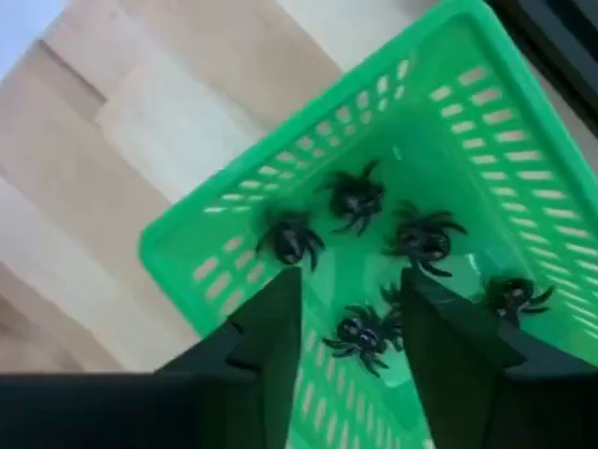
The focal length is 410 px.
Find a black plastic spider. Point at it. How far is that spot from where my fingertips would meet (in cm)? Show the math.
Where the fingertips would meet: at (357, 292), depth ≈ 10.9 cm
Black plastic spider: at (356, 197), depth ≈ 15.7 cm
Ahead = object depth − fingertip depth = 15.7 − 10.9 = 4.8 cm
Right of the fingertips ≈ 0.4 cm
Down from the fingertips ≈ -2.8 cm
Distance = √(ahead² + right² + down²) = √(4.8² + 0.4² + (-2.8)²) = 5.6 cm
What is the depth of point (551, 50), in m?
0.137
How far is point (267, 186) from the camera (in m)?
0.142
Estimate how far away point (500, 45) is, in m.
0.099
